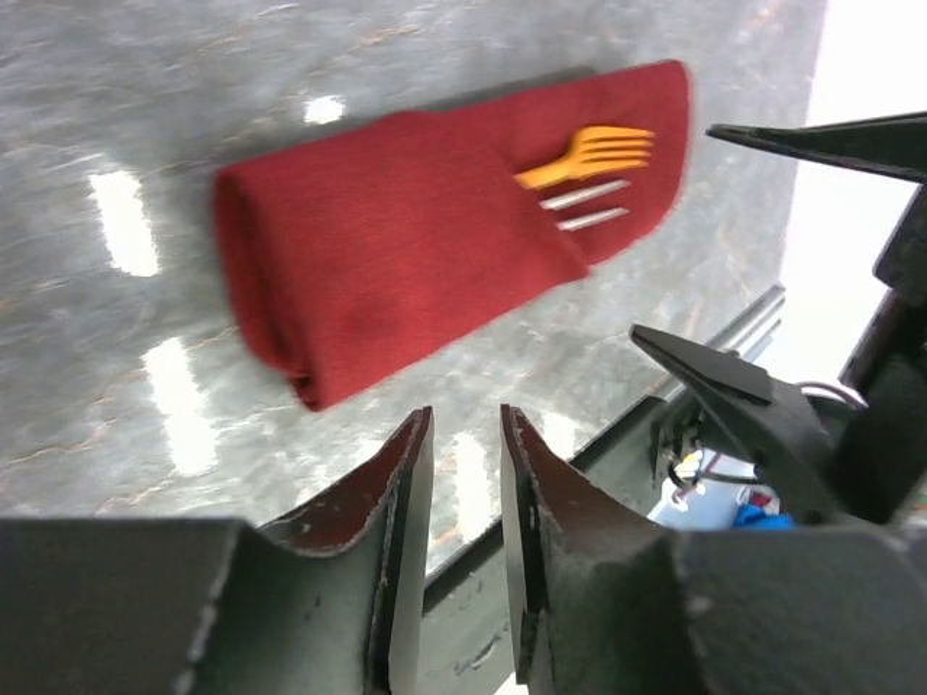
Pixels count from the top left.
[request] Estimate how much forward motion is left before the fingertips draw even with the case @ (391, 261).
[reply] 61 mm
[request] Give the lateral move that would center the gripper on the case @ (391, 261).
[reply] Left: 25 mm
